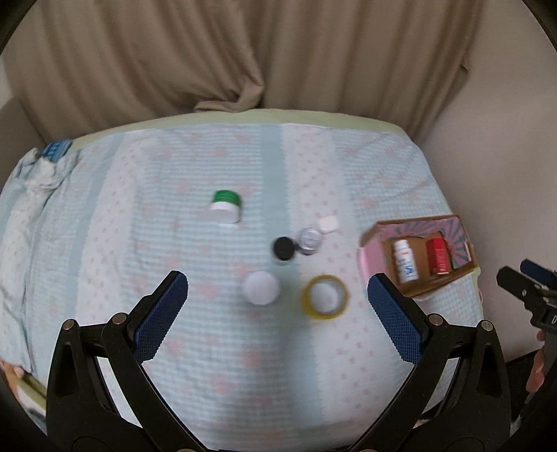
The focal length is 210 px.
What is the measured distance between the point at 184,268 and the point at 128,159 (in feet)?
1.497

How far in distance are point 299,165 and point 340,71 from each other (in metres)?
0.461

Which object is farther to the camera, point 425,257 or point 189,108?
point 189,108

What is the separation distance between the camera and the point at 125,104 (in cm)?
68.0

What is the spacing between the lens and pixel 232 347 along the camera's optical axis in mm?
361

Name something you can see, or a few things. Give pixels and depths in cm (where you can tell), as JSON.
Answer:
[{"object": "pale blue checked cloth", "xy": [174, 264], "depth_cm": 43.6}, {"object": "red carton", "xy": [438, 256], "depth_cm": 45.8}, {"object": "white pill bottle", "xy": [405, 261], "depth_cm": 44.4}, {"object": "green-capped jar", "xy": [225, 206], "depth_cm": 47.1}, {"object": "silver-topped jar", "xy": [309, 241], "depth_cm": 47.2}, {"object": "blue label", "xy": [52, 156]}]

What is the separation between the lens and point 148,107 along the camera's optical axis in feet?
2.453

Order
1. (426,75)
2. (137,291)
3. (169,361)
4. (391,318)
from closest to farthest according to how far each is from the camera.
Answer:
(391,318), (169,361), (137,291), (426,75)

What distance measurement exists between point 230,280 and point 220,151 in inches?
15.54

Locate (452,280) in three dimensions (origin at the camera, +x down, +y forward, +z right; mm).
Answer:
(159, 366, 415)

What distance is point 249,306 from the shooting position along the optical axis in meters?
0.412

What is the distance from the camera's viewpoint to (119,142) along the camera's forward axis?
621 mm

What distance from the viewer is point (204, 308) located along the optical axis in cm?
39.7

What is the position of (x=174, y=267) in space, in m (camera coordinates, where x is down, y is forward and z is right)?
(0.121, 0.433, -0.236)

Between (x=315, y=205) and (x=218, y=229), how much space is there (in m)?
0.254

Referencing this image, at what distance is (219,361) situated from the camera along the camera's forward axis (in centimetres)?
34.1

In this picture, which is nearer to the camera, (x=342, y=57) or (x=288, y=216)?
(x=288, y=216)

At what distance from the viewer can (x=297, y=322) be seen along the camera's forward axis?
0.401m
